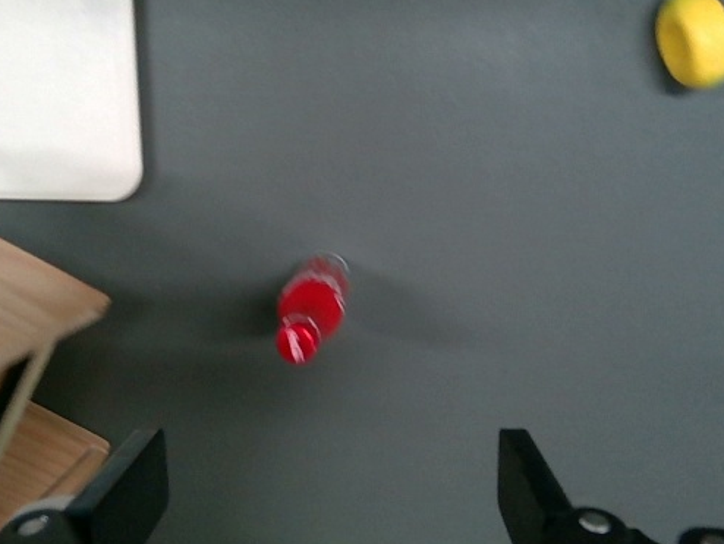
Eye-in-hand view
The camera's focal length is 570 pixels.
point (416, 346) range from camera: 23.1 inches.
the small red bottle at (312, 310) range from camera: 16.7 inches.
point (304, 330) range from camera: 15.5 inches.
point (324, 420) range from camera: 23.9 inches.
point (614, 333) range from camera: 22.7 inches.
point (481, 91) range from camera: 20.6 inches.
